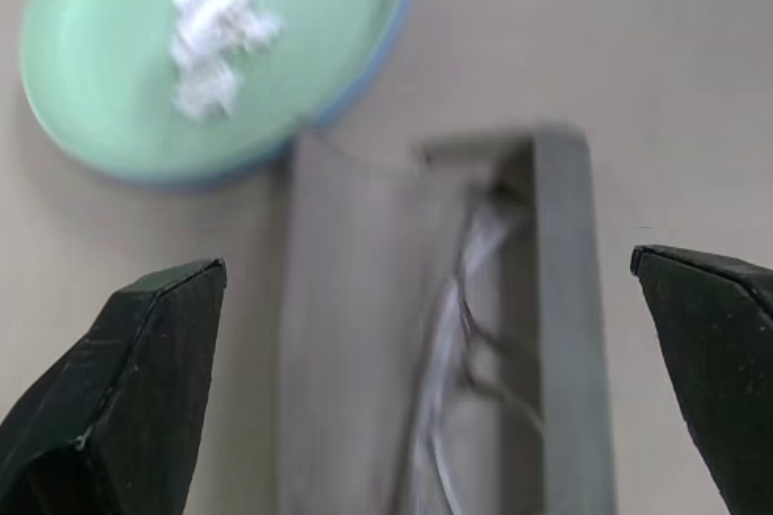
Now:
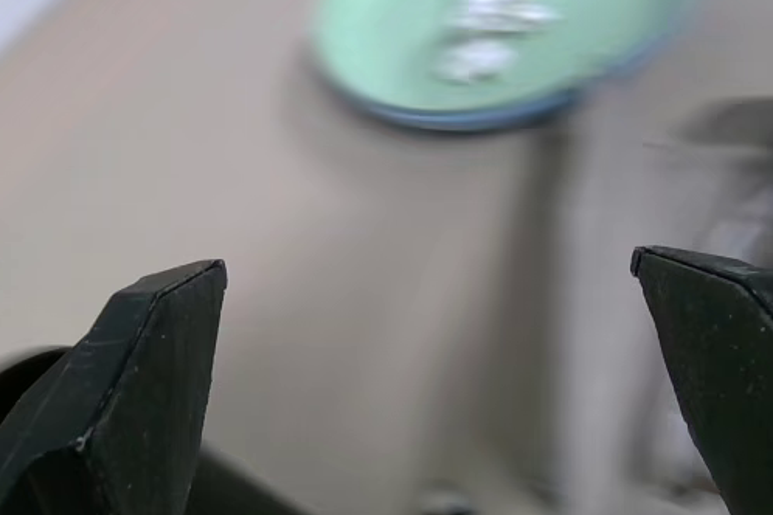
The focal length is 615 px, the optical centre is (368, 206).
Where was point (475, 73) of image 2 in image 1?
[204, 107]
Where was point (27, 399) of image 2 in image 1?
on the gripper
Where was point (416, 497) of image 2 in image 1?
out of view
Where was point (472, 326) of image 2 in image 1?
[230, 392]
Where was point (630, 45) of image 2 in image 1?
[352, 62]
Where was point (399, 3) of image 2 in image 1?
[123, 15]
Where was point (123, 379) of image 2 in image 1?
on the gripper
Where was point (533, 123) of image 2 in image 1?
[269, 156]
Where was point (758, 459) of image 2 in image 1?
on the gripper
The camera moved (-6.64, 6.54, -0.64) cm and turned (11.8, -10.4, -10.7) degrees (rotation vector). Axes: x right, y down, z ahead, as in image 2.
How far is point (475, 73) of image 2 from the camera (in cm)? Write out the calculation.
Same point in image 1: (204, 107)
Lens distortion: small
Corrected for the turn = (204, 107) rotated by (-11.8, 10.4, 10.7) degrees = (329, 218)
Disparity in x = 329 - 475 = -146 px
Pixels from centre = 329 - 368 = -39 px
Depth = (focal length * move right - pixels from centre * move ahead) / disparity = (615 * (-6.64) - (-39) * (-0.64)) / (-146) = (-4083.6 - 24.96) / (-146) = -4108.56 / (-146) = 28.1 cm
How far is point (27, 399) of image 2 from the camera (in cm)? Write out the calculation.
Same point in image 1: it moves with the camera, so can't triangulate
Depth ~ 6.3 cm
